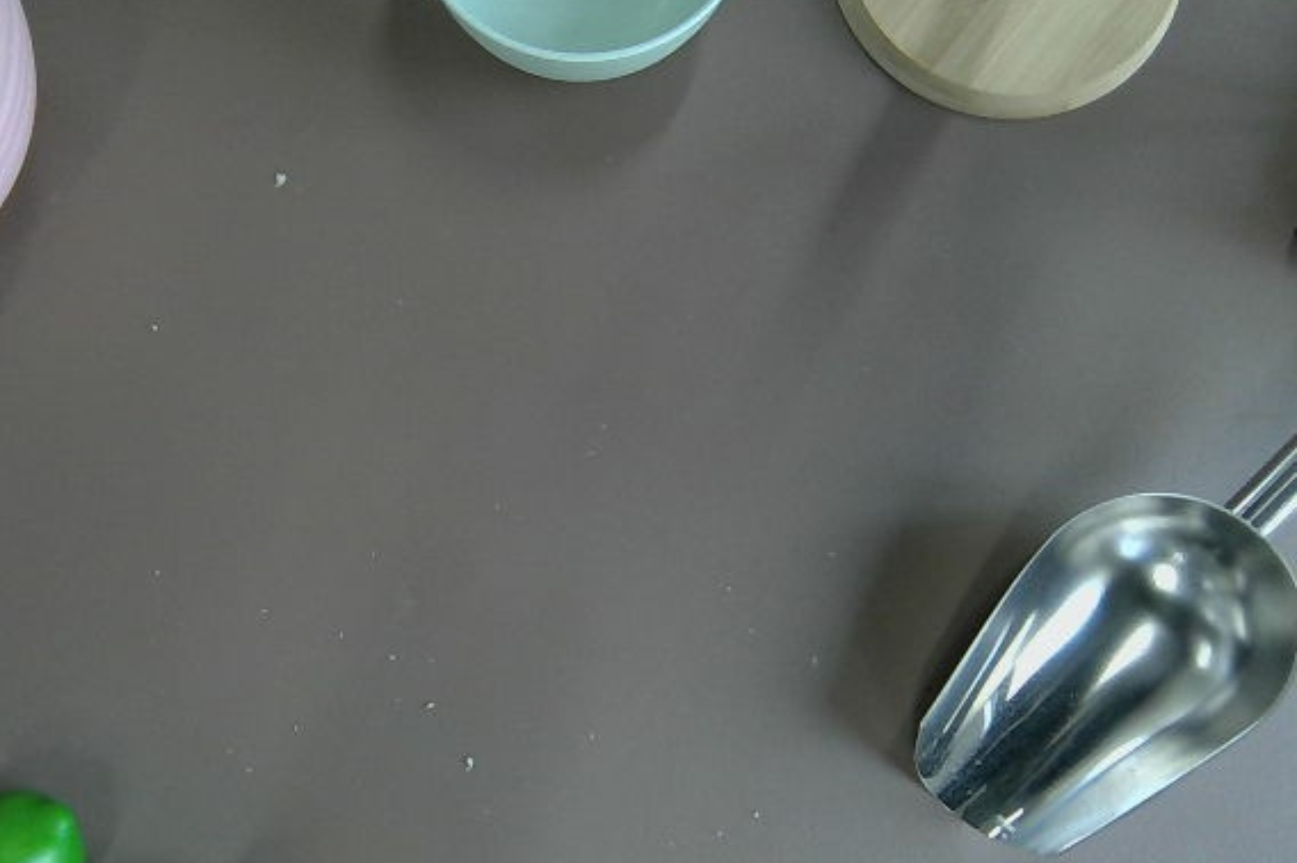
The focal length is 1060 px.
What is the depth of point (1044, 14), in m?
0.44
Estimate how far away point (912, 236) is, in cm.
44.3
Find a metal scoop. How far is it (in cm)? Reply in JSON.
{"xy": [1138, 649], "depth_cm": 39.6}
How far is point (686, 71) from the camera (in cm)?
45.5
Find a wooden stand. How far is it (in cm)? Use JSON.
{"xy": [1001, 14], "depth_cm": 44.4}
